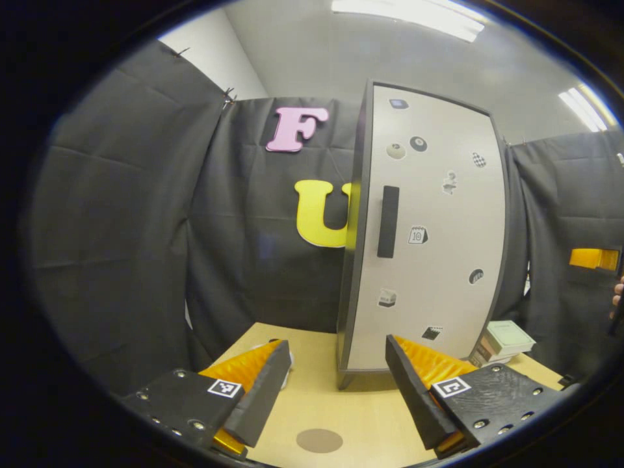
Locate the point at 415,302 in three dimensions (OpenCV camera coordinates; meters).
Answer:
(0.202, 0.156, 0.353)

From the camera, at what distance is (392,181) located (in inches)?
13.91

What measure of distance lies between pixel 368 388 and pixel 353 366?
18.3cm

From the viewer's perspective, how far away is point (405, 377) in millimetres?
81

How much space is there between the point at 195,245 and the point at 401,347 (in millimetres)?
941

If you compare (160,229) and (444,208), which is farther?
(160,229)

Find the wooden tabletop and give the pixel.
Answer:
[364, 403]

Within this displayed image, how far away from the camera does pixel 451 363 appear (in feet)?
0.259

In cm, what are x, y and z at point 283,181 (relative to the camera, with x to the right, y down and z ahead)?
(-12.8, -26.3, 87.9)

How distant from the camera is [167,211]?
2.286 ft

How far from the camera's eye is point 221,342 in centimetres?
83.9

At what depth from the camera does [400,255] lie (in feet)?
1.162

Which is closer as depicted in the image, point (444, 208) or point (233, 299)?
point (444, 208)

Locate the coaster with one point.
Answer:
(320, 441)

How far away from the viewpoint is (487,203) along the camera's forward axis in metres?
0.315

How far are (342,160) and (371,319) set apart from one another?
2.512ft

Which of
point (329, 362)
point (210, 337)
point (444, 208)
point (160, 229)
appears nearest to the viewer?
point (444, 208)

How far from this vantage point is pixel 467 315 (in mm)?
333

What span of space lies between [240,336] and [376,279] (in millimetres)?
807
